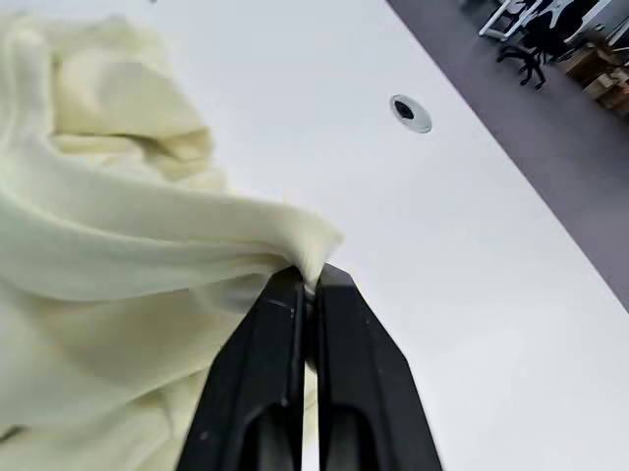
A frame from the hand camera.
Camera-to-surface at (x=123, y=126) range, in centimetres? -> 17.8 centimetres
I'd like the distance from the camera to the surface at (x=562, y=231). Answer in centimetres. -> 35.1 centimetres
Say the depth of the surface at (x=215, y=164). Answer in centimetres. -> 21.4 centimetres
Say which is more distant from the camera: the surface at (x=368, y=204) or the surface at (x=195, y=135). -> the surface at (x=368, y=204)
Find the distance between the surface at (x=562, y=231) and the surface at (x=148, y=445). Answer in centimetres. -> 44.0 centimetres
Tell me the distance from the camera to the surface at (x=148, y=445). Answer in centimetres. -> 13.1 centimetres
